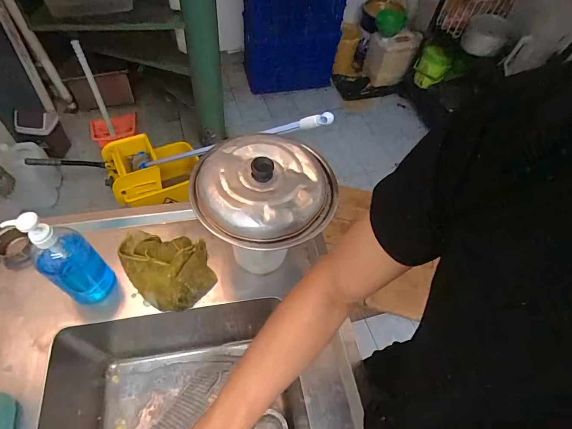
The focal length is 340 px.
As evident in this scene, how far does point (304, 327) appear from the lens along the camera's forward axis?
1.321ft

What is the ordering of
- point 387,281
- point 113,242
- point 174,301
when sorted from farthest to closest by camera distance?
1. point 113,242
2. point 174,301
3. point 387,281

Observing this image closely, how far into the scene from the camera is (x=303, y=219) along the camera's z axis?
53.5 centimetres

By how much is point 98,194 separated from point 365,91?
6.581 ft

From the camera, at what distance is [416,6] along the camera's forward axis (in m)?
2.27

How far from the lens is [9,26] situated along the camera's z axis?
160.2 centimetres

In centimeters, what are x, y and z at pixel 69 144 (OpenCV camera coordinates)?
(-128.6, -41.5, 190.6)

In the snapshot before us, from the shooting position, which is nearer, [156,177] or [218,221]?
[218,221]

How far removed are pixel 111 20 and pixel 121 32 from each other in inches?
2.48

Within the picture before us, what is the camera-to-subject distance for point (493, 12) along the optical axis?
6.504 feet

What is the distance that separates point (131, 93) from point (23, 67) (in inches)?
24.23

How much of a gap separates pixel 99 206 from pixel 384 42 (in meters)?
2.17

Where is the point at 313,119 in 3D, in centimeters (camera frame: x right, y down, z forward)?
(5.7, -20.8, 75.6)

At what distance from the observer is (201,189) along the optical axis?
1.820 ft

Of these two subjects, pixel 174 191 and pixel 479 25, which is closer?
pixel 174 191

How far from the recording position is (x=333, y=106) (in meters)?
2.56

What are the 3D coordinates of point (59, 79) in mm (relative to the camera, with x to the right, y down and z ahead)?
(-1372, -817, 1937)

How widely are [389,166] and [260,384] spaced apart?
208.5 cm

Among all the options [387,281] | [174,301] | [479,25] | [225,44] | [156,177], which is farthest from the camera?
[225,44]

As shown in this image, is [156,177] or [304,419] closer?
[304,419]

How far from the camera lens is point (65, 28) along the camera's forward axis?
4.938 ft

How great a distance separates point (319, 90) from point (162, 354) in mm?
2174

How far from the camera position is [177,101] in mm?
2450
